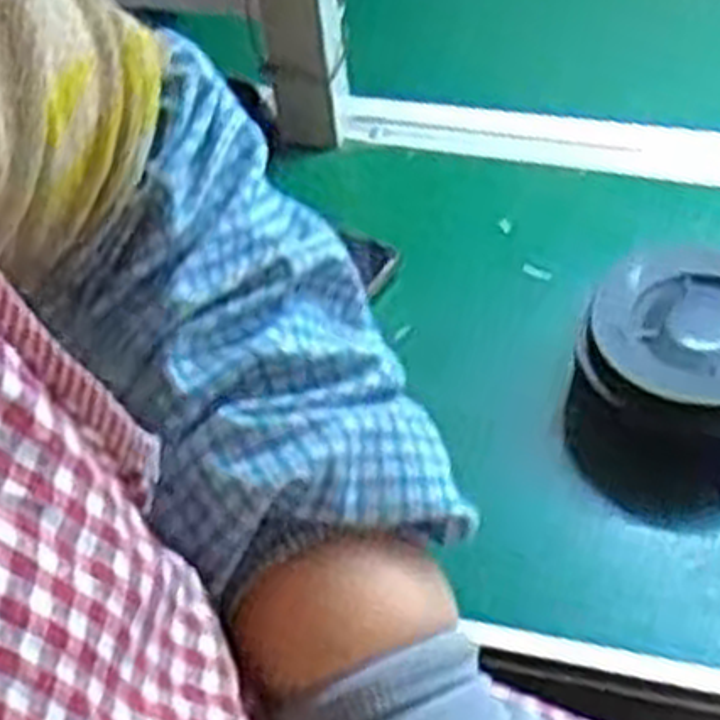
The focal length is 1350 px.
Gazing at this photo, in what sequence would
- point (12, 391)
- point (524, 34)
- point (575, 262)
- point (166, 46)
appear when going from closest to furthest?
point (12, 391)
point (166, 46)
point (575, 262)
point (524, 34)

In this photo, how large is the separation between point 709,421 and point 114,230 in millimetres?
343

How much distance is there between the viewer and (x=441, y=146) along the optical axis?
2.743 ft

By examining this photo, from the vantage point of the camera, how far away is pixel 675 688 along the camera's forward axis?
0.583 m

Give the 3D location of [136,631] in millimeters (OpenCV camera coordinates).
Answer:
(-50, 60, 308)

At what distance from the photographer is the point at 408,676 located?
0.377m

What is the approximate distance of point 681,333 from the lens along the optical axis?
2.209 feet

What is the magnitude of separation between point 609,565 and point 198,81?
0.316 meters

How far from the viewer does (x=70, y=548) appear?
292mm

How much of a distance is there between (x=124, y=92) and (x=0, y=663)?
189 mm

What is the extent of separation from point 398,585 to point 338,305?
0.100 m

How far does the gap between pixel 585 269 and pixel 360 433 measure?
0.397 metres

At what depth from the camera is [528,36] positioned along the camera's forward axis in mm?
1450

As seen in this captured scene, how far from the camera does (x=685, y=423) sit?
25.00 inches

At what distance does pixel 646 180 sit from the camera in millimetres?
799

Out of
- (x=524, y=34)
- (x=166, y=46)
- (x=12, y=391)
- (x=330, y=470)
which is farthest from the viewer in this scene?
(x=524, y=34)

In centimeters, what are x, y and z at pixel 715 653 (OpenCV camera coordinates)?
(15.4, 12.6, 58.8)

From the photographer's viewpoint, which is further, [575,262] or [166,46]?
[575,262]

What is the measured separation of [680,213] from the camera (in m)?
0.777

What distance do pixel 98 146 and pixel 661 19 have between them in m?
1.086

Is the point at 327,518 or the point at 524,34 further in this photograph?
the point at 524,34

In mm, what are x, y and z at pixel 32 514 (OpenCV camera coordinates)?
(-67, 32, 286)

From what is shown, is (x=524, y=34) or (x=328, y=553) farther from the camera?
(x=524, y=34)
